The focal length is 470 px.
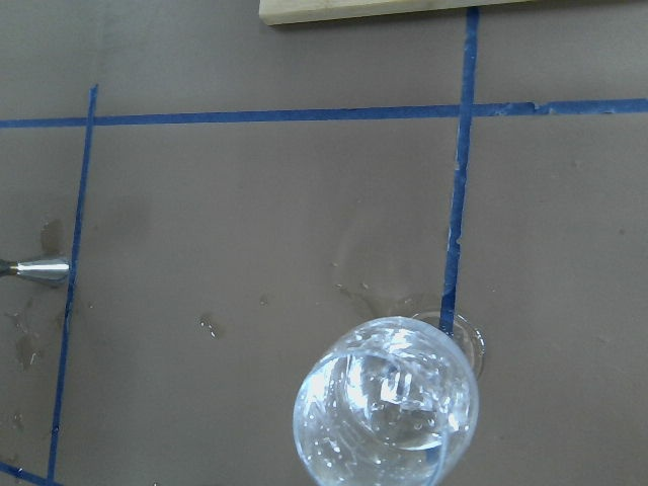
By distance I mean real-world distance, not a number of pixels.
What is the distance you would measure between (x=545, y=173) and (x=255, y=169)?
9.66 inches

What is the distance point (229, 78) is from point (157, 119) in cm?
9.2

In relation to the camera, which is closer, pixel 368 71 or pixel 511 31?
pixel 511 31

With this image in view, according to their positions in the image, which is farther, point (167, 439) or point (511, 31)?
point (167, 439)

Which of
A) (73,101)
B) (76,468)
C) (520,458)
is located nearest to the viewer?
(520,458)

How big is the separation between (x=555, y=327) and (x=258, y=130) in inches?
11.80

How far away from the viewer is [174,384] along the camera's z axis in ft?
1.49

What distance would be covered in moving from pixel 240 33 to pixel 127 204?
8.21 inches

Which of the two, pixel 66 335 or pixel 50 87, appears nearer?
pixel 66 335

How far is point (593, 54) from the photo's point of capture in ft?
1.11

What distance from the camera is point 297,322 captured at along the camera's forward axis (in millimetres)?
411

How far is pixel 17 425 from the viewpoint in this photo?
53.0 cm

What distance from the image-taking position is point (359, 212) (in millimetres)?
396

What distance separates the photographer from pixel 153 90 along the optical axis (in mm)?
488

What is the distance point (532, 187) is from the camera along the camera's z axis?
34.8cm

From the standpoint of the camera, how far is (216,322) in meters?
0.44

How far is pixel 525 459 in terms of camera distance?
33.8 centimetres

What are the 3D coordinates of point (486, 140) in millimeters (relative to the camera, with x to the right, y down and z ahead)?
(125, -78, 362)

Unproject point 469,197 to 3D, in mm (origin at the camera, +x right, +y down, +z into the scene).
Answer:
(112, -34, 364)

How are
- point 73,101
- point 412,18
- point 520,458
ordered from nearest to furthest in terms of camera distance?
1. point 520,458
2. point 412,18
3. point 73,101

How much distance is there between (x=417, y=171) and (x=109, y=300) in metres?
0.34

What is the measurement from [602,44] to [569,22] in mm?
29

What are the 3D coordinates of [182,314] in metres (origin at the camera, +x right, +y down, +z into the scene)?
(-0.139, 0.071, 0.456)
